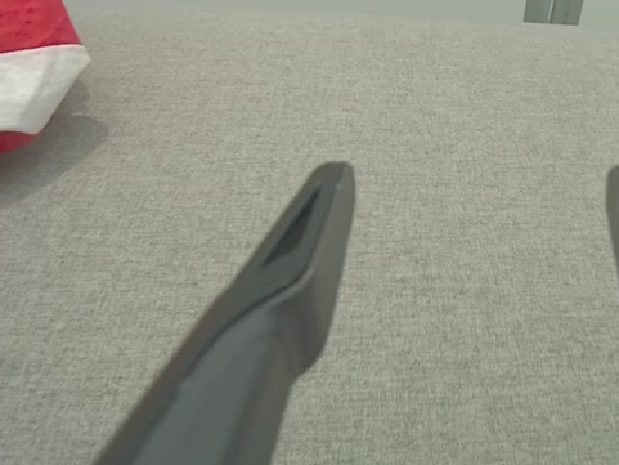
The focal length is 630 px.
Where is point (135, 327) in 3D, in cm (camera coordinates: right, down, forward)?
(-6.0, 3.3, 24.9)

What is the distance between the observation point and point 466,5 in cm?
75.5

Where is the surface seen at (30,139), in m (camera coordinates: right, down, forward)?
(-0.122, -0.043, 0.310)

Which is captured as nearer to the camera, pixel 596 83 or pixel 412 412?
pixel 412 412

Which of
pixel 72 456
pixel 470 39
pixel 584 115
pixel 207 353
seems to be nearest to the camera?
pixel 207 353

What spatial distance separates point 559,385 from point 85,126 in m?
0.263

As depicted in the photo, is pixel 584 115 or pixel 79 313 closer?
pixel 79 313

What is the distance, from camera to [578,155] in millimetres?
305

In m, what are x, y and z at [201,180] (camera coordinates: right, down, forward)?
(-0.048, -0.025, 0.307)

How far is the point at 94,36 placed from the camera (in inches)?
17.44

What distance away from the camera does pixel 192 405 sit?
0.072 meters

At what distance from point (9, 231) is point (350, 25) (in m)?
0.273

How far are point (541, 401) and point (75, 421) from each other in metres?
0.151

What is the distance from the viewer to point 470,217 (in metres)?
0.276

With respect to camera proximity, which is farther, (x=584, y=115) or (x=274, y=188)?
(x=584, y=115)

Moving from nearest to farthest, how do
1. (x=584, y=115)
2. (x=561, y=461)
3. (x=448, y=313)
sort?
(x=561, y=461) → (x=448, y=313) → (x=584, y=115)

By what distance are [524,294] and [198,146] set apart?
176 millimetres

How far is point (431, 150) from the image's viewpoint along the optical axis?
0.314 metres

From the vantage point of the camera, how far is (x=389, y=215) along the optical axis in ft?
0.918

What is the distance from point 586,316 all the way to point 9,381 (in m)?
0.203

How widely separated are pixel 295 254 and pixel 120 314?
18.0 centimetres

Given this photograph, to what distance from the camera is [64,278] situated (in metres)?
0.270

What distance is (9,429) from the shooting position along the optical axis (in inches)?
8.94
